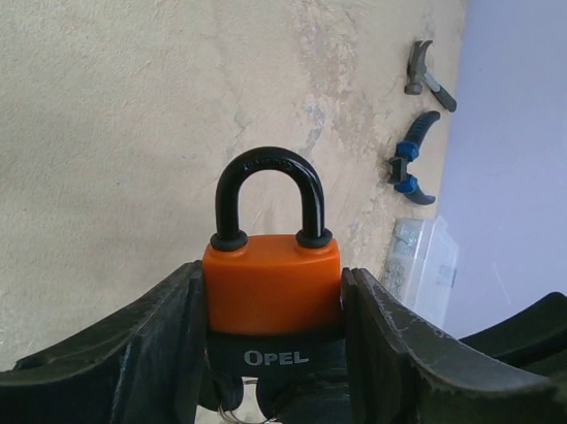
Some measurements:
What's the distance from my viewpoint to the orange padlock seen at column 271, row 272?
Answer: Around 0.129 m.
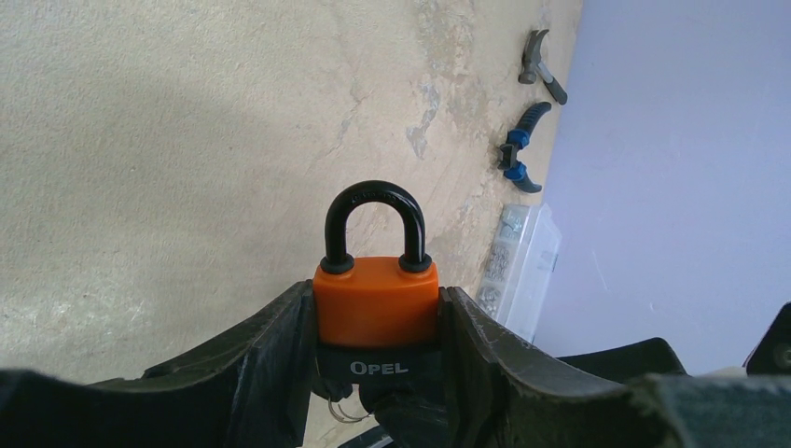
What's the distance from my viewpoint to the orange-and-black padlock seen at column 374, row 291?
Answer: Around 0.126 m.
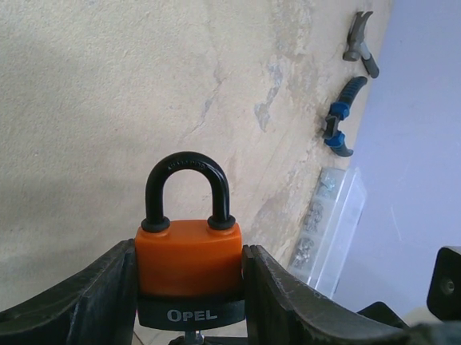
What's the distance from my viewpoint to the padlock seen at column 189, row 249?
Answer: Around 0.127 m.
